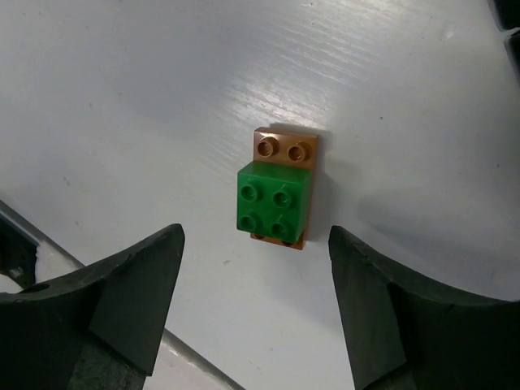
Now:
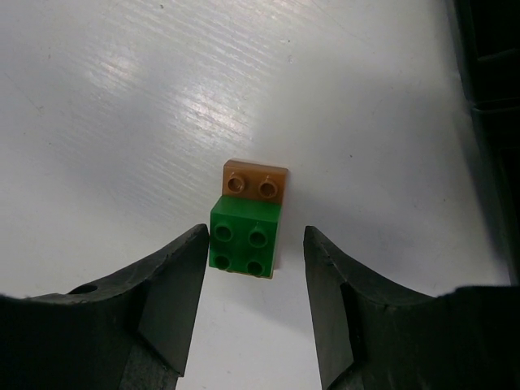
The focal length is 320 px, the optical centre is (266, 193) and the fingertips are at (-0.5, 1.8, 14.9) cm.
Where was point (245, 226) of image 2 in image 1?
[271, 186]
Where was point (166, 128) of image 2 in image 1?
[209, 103]
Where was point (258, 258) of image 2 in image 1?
[283, 220]
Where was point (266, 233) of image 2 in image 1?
[290, 194]
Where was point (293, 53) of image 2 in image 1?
[316, 16]
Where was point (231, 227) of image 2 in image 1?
[256, 188]
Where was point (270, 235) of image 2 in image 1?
[294, 196]
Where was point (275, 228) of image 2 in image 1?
[301, 190]
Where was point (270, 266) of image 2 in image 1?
[295, 230]
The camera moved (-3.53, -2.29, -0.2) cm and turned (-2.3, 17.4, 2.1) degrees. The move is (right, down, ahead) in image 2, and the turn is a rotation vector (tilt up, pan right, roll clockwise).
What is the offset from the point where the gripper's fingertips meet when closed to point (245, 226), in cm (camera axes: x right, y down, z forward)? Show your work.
Match in image 1: (271, 186)
Lens distortion: small
Without the rotation = (271, 186) rotated by (2.3, -17.4, -2.1) degrees = (171, 174)
Parallax in x = 171 - 245 = -74 px
Pixels from centre = 171 - 266 = -95 px
Depth = (focal length * move right - pixels from centre * move ahead) / parallax = (320 * (-3.53) - (-95) * (-0.2)) / (-74) = (-1129.6 - 19) / (-74) = -1148.6 / (-74) = 15.5 cm
Right of the camera = (x - centre x) * depth / focal length = (245 - 266) * 15.5 / 320 = -1.0 cm
Down from the camera = (y - centre y) * depth / focal length = (226 - 193) * 15.5 / 320 = 1.6 cm
From the fingertips = (right, down, depth) - fingertips = (-1.0, 1.6, 15.5) - (-0.5, 1.8, 14.9) = (-0.5, -0.2, 0.6) cm
If I closed now, would that point be between the fingertips? maybe
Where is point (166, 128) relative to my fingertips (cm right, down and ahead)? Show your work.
Match in image 1: (209, 103)
Lens distortion: small
Without the rotation = (209, 103) rotated by (2.3, -17.4, -2.1) degrees = (94, 82)
Parallax in x = 94 - 166 = -72 px
Pixels from centre = 94 - 266 = -172 px
Depth = (focal length * move right - pixels from centre * move ahead) / parallax = (320 * (-3.53) - (-172) * (-0.2)) / (-72) = (-1129.6 - 34.4) / (-72) = -1164 / (-72) = 16.2 cm
Right of the camera = (x - centre x) * depth / focal length = (166 - 266) * 16.2 / 320 = -5.1 cm
Down from the camera = (y - centre y) * depth / focal length = (128 - 193) * 16.2 / 320 = -3.3 cm
From the fingertips = (right, down, depth) - fingertips = (-5.1, -3.3, 16.2) - (-0.5, 1.8, 14.9) = (-4.6, -5.1, 1.3) cm
If I closed now, would that point be between the fingertips? no
